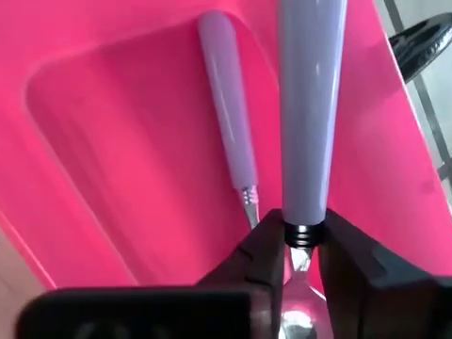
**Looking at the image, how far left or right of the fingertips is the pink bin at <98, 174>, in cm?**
8.3 centimetres to the left

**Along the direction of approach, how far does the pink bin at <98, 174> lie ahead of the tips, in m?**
0.022 metres

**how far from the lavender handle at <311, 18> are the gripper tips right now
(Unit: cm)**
6.7 centimetres

